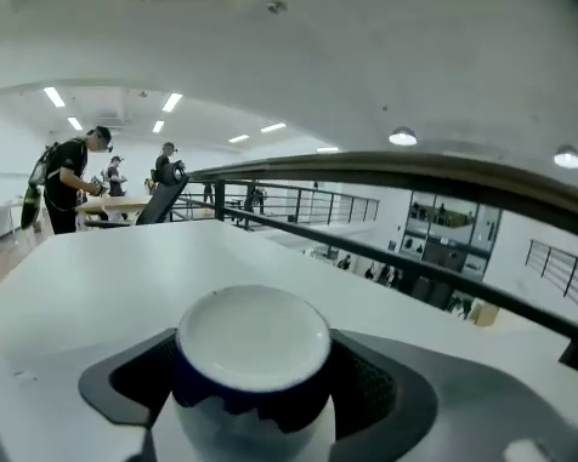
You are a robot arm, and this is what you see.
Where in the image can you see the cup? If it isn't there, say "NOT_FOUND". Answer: column 251, row 354
